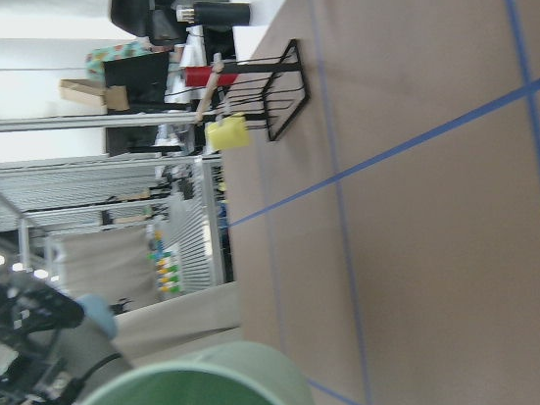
What's the depth to point (516, 266)? (Unit: m) 0.461
Which of point (197, 306) and point (272, 29) is at the front, depth-wise? point (272, 29)
Guess how far point (436, 397) is from the lens. (Unit: m) 0.608
Of point (75, 309) and point (448, 391), which lies nearer to the camera? point (75, 309)
What's the camera depth reading for point (327, 250)? (Unit: m) 0.863
